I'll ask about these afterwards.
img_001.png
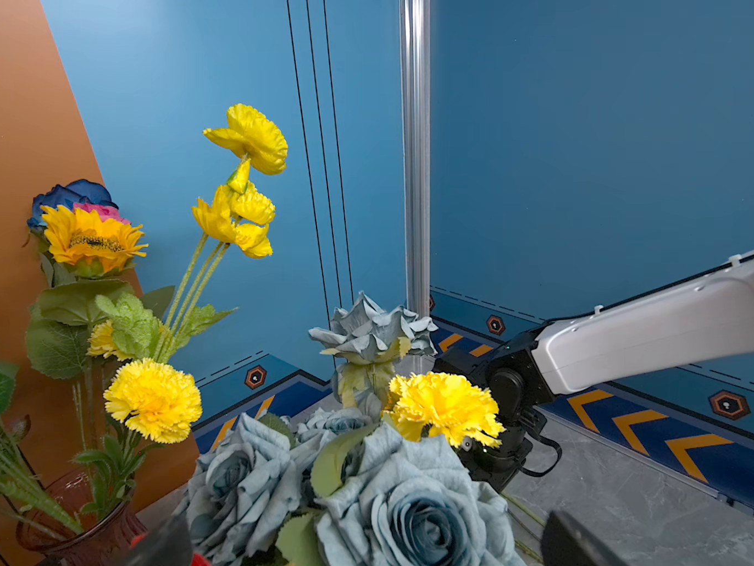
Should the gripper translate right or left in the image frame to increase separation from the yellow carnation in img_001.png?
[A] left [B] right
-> [B]
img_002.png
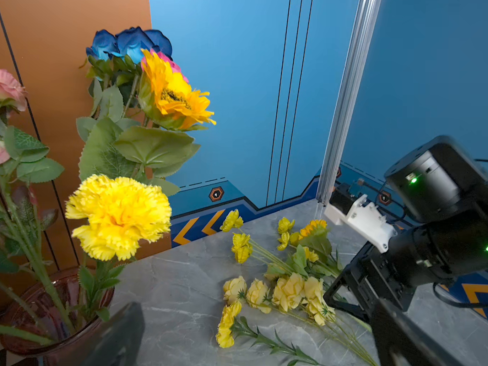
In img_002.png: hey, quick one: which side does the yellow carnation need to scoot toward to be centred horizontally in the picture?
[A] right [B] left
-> [A]
